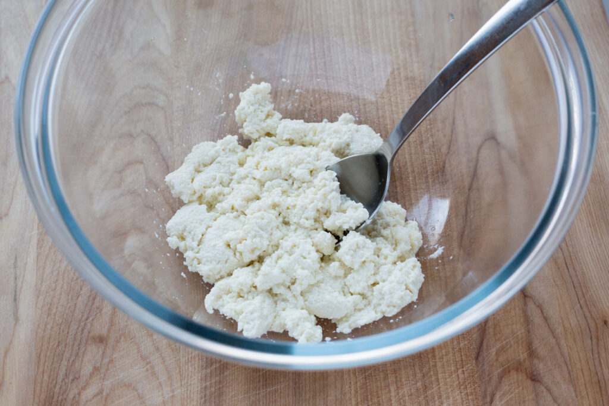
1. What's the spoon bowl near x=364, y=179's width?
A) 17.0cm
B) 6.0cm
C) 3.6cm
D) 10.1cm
C
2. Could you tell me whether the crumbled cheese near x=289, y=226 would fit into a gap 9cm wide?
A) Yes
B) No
B
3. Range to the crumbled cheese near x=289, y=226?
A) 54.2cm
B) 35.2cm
B
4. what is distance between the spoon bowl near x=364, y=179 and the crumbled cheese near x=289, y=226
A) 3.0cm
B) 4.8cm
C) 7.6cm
B
